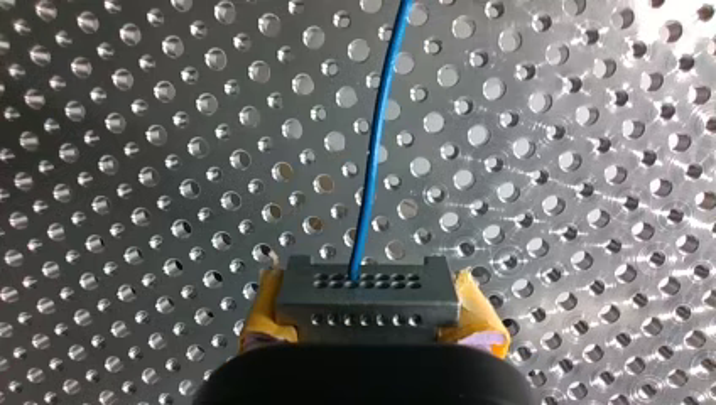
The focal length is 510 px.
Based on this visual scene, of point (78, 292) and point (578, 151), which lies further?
point (78, 292)

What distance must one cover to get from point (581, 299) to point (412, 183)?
9.3 centimetres

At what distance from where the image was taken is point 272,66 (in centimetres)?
22.4

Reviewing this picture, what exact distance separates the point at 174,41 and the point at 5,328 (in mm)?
173

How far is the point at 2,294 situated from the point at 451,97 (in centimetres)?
24.2

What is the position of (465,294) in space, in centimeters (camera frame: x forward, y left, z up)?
(12.3, -2.5, -1.9)

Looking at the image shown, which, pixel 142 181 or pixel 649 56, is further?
pixel 142 181

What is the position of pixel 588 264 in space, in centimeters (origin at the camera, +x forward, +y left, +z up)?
(22.9, -10.2, -2.1)

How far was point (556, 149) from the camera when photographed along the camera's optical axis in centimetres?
22.0

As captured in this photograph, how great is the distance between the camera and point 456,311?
11.1cm

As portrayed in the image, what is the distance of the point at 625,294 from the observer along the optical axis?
230 millimetres

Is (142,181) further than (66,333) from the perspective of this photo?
No

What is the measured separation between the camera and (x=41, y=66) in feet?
0.764

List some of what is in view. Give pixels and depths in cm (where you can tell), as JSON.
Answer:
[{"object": "perforated metal table", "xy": [549, 127], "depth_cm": 21.9}, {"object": "thin blue cable", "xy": [377, 127]}, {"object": "dark grey block connector", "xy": [368, 292], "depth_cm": 11.4}]

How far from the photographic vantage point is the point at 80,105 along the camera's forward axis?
0.235 m

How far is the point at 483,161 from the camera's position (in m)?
0.224

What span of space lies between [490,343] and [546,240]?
128 millimetres

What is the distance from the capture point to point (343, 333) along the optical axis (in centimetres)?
11.5
